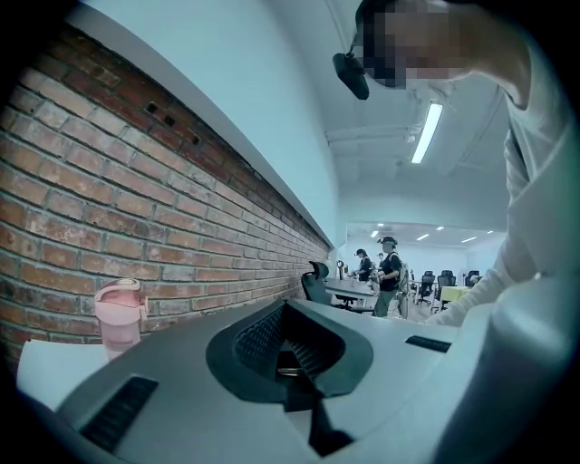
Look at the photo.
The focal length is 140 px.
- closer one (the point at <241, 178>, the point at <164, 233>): the point at <164, 233>
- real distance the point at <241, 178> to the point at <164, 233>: 42 centimetres
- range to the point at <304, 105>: 98 centimetres
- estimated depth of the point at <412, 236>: 341 centimetres
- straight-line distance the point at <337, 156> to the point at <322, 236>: 173 centimetres
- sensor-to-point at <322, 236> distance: 201 centimetres
